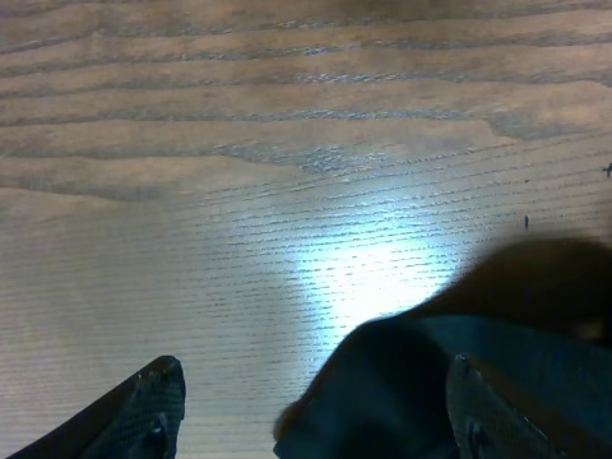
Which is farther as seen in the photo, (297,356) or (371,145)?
(297,356)

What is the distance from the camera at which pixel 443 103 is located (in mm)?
166

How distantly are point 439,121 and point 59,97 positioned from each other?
0.161 meters

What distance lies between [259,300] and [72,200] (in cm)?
10.0

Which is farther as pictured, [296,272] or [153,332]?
[153,332]

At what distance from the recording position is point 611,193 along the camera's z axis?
0.567 ft

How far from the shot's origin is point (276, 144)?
17.8cm

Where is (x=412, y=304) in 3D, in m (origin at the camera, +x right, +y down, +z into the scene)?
(0.052, 0.036, 0.201)

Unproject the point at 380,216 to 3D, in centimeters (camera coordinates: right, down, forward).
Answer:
(3.4, -0.6, 18.6)

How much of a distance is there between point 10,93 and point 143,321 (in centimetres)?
12.1

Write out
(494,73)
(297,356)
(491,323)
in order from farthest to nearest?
(297,356) > (491,323) > (494,73)

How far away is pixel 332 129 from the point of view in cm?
17.4

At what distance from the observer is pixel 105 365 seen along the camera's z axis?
0.231 m

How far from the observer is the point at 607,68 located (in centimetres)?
15.6

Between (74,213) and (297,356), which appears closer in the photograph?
(74,213)

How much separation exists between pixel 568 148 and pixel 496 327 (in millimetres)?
82

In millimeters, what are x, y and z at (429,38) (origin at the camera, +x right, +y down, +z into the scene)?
(47, -73, 158)

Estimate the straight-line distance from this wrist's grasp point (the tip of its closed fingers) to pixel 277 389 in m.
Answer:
0.144

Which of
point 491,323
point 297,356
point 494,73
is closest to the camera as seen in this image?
point 494,73

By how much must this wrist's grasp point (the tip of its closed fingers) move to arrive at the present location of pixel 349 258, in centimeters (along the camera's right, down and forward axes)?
(1.9, -2.0, 9.9)

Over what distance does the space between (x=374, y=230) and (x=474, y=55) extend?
0.082 m

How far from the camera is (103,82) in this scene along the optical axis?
0.174 meters

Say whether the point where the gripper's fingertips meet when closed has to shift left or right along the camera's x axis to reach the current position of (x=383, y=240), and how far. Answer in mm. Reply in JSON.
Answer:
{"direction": "right", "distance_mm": 34}

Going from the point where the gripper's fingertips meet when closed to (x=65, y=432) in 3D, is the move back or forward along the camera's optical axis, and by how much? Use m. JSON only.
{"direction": "back", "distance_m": 0.034}

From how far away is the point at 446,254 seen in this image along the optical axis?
19.0 cm

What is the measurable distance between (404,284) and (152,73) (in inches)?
5.73

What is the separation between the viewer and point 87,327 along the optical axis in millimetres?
223
